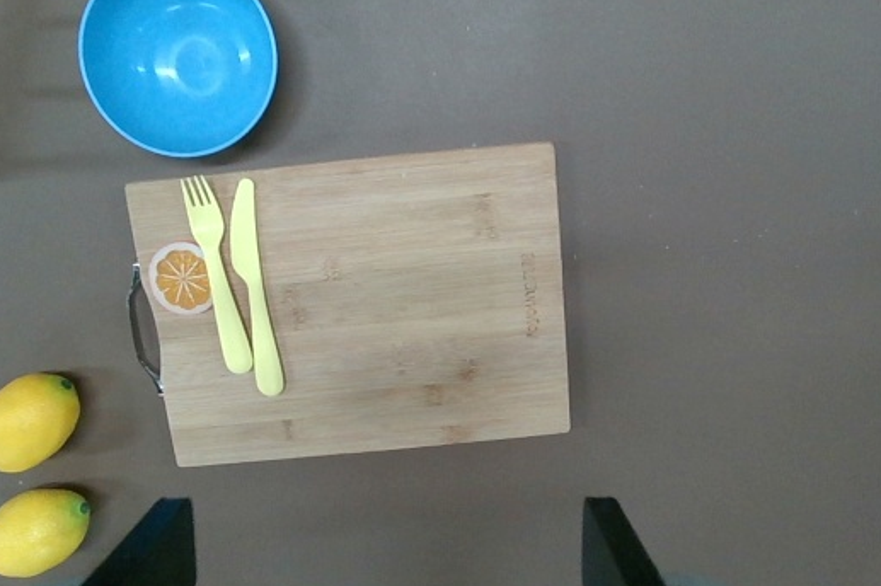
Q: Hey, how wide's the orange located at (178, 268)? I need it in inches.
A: 1.8 in or so.
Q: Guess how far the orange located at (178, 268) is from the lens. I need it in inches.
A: Close to 20.1 in.
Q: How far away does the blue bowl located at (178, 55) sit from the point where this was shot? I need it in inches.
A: The depth is 19.0 in.
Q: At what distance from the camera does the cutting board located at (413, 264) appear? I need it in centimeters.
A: 51.7 cm from the camera.
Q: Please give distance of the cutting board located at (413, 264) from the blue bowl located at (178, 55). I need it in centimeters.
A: They're about 23.4 cm apart.
